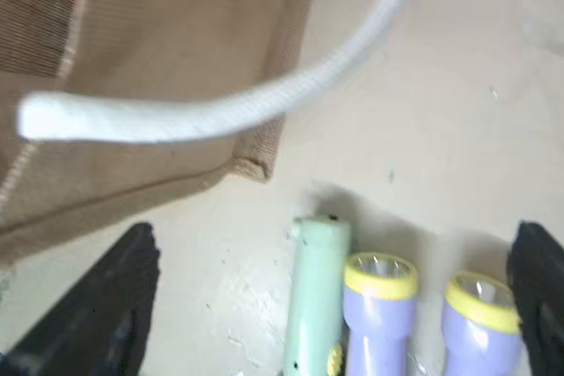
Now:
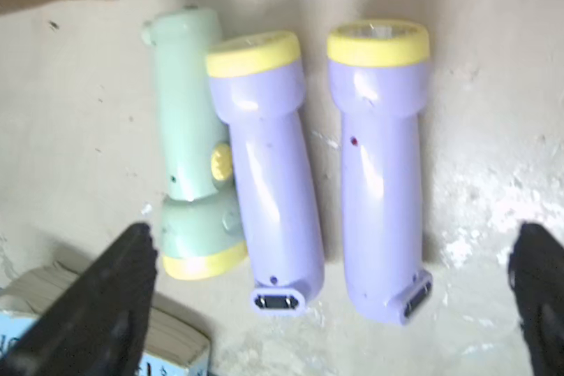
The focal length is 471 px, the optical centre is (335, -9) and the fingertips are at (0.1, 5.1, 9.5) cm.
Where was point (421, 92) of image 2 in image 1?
[515, 357]
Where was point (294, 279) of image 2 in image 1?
out of view
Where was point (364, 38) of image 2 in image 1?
[476, 295]
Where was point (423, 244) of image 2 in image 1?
out of view
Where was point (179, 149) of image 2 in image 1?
[305, 341]
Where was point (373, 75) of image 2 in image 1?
[483, 332]
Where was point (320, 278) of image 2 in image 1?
out of view
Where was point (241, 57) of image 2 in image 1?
[379, 283]
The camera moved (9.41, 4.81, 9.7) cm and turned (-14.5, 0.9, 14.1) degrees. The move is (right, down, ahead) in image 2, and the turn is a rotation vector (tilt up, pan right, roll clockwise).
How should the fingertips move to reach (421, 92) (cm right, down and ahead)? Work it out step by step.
Same point in image 1: (515, 357)
Lens distortion: small
Without the rotation = (515, 357) rotated by (14.5, -0.9, -14.1) degrees = (543, 150)
Parallax in x = 543 − 421 = 122 px
Pixels from centre = 543 − 335 = 208 px
Depth = (focal length × move right − pixels from centre × move ahead) / parallax = (471 × 9.41 − 208 × 9.7) / 122 = (4432.11 − 2017.6) / 122 = 2414.51 / 122 = 19.8 cm
Right of the camera ≈ 3.6 cm
Down from the camera ≈ 4.0 cm
Offset = (right, down, depth) − fingertips = (3.6, 4.0, 19.8) − (0.1, 5.1, 9.5) = (3.5, -1.1, 10.3) cm
Is that point where the fingertips would close? no
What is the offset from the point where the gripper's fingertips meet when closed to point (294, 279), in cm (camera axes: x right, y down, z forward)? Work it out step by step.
Same point in image 1: out of view, so can't triangulate
Depth by eye ≈ 21.9 cm
Right of the camera ≈ -1.9 cm
Down from the camera ≈ 12.5 cm
Offset = (right, down, depth) − fingertips = (-1.9, 12.5, 21.9) − (0.1, 5.1, 9.5) = (-2.0, 7.4, 12.4) cm
Is that point where the fingertips would close? no
